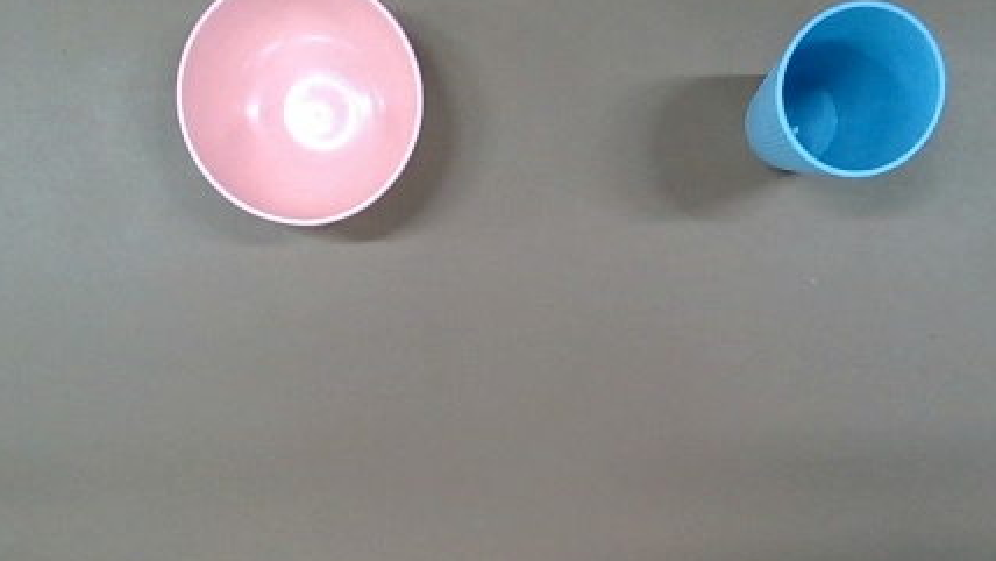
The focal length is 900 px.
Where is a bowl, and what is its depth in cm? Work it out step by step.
Pixel: (301, 77)
Edge pixels: (178, 97), (422, 97)
Span in the image = 422 − 178 = 244 px
Physical span ≈ 13.6 cm
Depth = focal length × physical span ÷ span in the image = 900 × 13.6 ÷ 244 = 50.2 cm
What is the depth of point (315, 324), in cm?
56.1
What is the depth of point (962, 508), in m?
0.57
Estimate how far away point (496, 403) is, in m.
0.57
